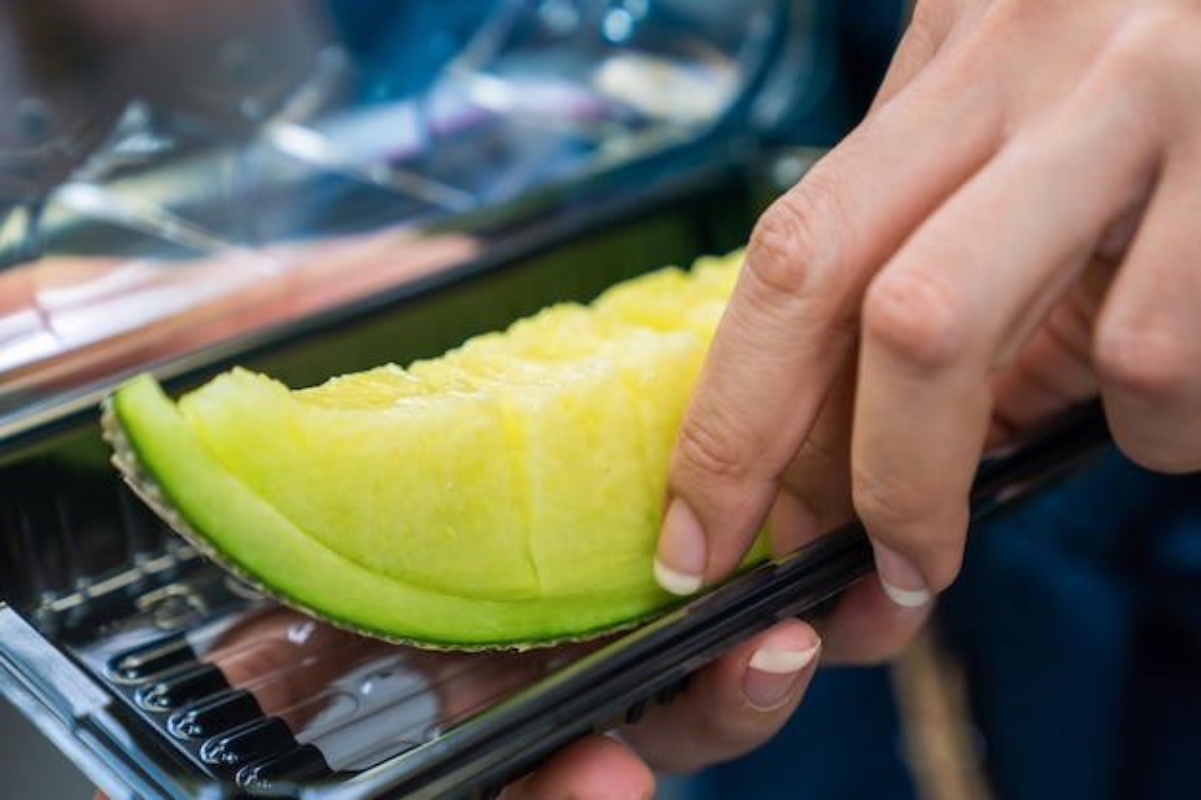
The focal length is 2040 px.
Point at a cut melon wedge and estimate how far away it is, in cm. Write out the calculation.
Location: (444, 472)
Endpoints: (162, 513), (674, 432)
Apparent span = sqrt((674 - 162)**2 + (513 - 432)**2) = 518 px
Physical span ~ 8.3 cm
Distance = focal length * physical span / apparent span = 2040 * 8.3 / 518 = 32.7 cm
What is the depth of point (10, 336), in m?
0.41
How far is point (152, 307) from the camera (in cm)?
42.1
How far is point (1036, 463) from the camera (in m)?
0.36
